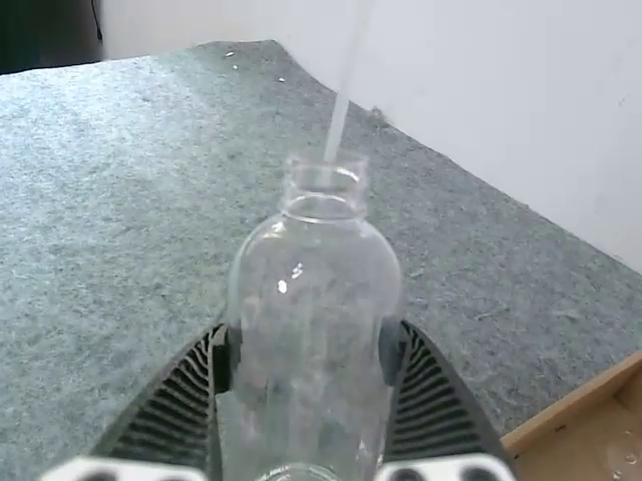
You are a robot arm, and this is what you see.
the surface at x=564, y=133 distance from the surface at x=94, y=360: 40 cm
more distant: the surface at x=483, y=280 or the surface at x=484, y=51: the surface at x=484, y=51
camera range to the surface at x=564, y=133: 40 cm
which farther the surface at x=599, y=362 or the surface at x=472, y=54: the surface at x=472, y=54
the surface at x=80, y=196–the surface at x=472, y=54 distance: 37 cm
